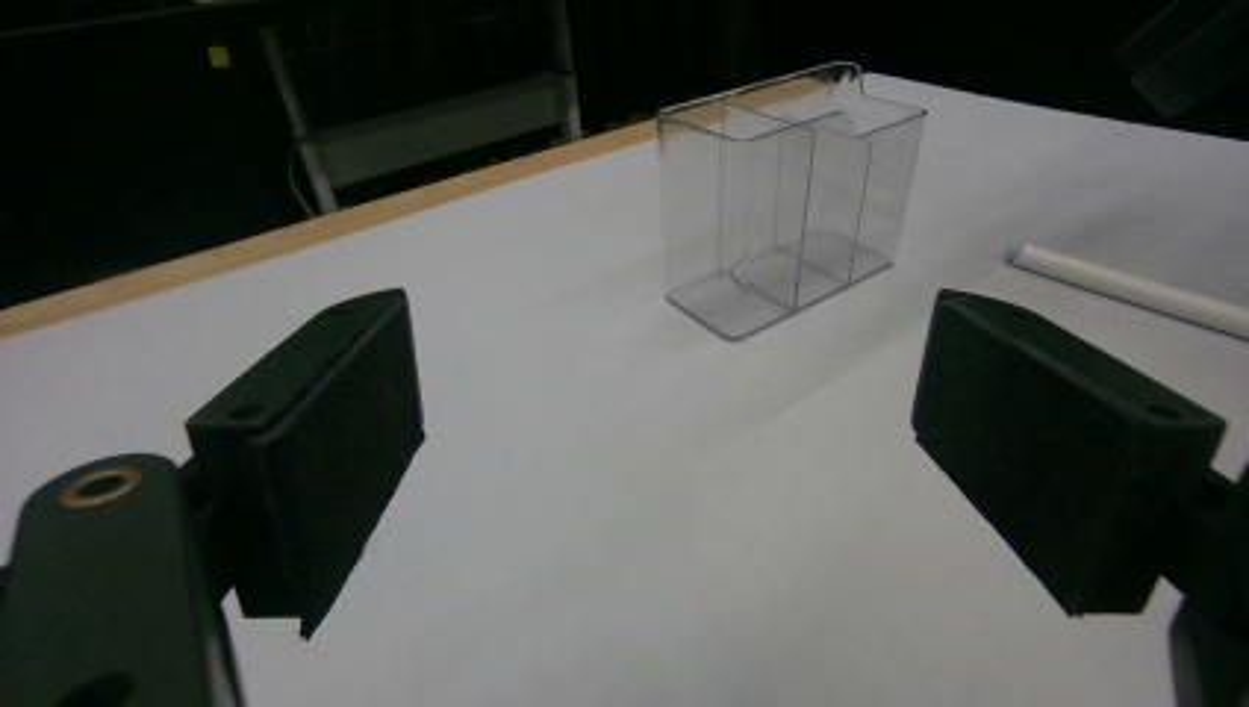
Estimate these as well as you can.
need width of the container Answer: 13.5 cm.
If I'm looking through this camera, how far away is the container? Answer: 28.6 cm.
If I drew a straight line from the container at (787, 192) to the stick at (1129, 287), how long would it be? Answer: 19.0 cm.
